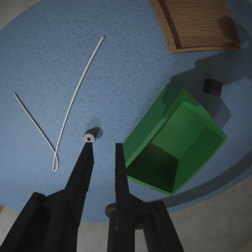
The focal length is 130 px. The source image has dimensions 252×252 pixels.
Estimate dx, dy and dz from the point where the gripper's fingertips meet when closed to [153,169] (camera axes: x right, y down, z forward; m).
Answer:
(0.082, 0.073, 0.157)

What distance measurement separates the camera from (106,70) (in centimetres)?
19.6

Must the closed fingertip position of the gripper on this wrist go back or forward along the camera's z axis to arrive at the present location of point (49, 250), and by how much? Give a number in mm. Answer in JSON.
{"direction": "back", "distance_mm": 87}

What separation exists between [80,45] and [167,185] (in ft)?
1.052

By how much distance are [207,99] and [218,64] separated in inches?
3.22

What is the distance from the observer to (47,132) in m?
0.232

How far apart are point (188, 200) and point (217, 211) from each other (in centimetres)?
18.1

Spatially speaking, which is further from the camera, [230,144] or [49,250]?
[230,144]

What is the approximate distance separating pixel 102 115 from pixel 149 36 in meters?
0.167

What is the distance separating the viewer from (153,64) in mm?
195

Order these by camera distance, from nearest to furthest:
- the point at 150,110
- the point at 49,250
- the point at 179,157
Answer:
the point at 49,250, the point at 150,110, the point at 179,157

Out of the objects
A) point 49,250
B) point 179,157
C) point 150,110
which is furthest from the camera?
point 179,157

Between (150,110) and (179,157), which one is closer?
(150,110)

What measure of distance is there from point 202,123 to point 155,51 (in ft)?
0.573

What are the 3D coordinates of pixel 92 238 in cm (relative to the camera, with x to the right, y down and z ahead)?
(-12.6, 45.0, 34.9)

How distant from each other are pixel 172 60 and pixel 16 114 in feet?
1.136

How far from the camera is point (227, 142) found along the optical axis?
265 mm

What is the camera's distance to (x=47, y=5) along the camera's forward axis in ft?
0.427

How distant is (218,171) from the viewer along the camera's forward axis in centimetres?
30.4

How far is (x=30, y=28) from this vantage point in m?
0.145

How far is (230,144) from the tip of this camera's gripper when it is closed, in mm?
356

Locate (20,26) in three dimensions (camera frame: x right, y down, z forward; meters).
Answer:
(-0.221, -0.216, 0.137)

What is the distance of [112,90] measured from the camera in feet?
0.684

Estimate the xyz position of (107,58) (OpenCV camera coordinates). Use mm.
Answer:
(-29, -113, 188)

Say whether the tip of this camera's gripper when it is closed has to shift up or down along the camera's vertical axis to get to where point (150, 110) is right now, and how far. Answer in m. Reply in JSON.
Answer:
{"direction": "up", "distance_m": 0.051}

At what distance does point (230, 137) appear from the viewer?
0.260 metres
